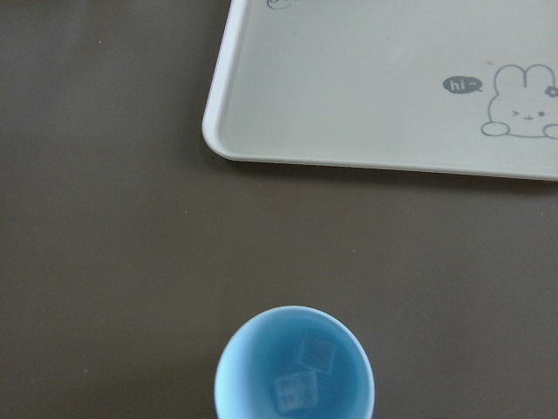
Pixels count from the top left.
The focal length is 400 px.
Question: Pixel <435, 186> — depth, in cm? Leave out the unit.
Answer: 30.4

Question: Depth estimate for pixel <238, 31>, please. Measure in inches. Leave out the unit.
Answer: 14.8

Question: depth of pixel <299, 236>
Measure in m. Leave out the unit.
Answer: 0.311

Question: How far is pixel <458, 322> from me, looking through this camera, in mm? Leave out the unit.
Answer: 275

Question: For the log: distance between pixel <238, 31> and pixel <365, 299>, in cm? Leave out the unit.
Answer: 26.6

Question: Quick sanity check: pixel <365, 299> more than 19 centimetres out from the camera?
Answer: yes

